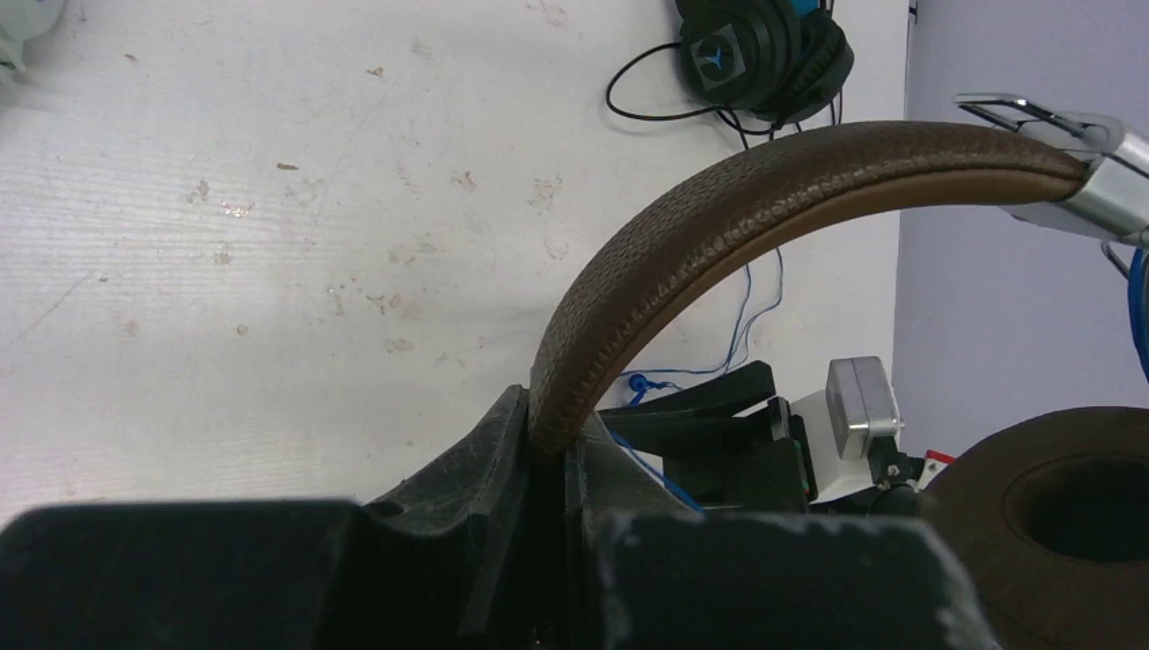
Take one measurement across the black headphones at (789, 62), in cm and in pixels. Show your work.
Physical size ≈ 15.5 cm
Opposite edges: (680, 62), (852, 62)
Size in the image = 852 - 680 = 172 px
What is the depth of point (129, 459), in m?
0.349
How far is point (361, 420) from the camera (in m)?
0.419
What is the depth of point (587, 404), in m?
0.102
